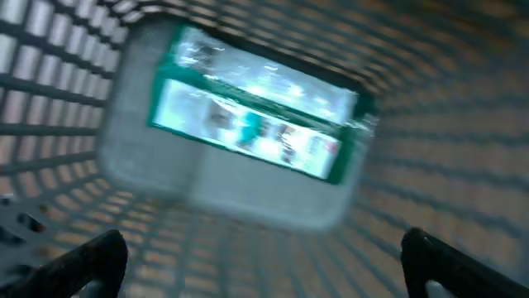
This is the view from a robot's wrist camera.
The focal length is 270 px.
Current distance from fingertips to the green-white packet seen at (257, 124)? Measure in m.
0.285
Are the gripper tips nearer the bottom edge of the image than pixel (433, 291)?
no
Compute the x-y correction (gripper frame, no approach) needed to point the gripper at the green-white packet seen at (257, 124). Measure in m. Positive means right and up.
-0.011, -0.060
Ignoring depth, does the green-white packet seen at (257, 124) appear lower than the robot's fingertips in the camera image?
no
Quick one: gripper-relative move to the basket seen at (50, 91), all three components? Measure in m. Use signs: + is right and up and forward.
-0.191, 0.015, 0.163
